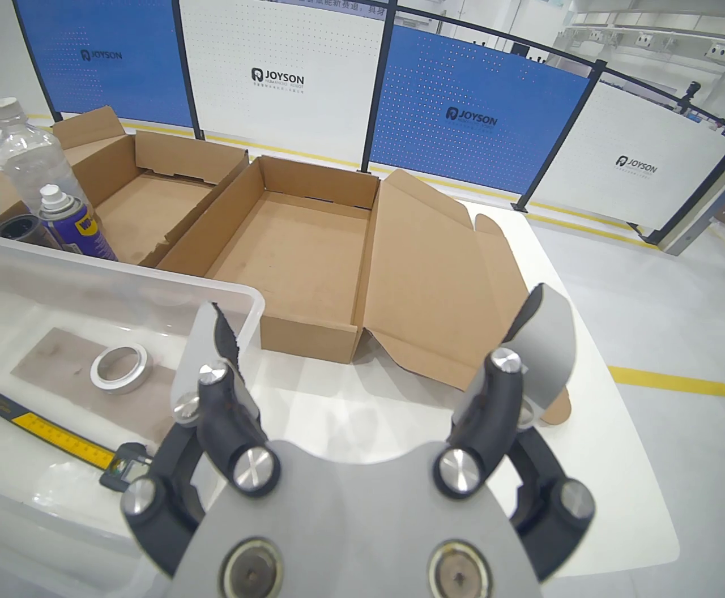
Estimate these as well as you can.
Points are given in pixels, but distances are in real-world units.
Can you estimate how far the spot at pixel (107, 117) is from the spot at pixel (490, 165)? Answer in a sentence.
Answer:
The actual distance between the spot at pixel (490, 165) and the spot at pixel (107, 117) is close to 247.7 cm.
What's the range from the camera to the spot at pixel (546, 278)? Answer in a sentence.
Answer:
The estimated depth of the spot at pixel (546, 278) from the camera is 45.7 cm.
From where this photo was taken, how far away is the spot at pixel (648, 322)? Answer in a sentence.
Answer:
From the lens, the spot at pixel (648, 322) is about 160.4 cm away.
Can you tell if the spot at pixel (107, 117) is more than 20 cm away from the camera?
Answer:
Yes
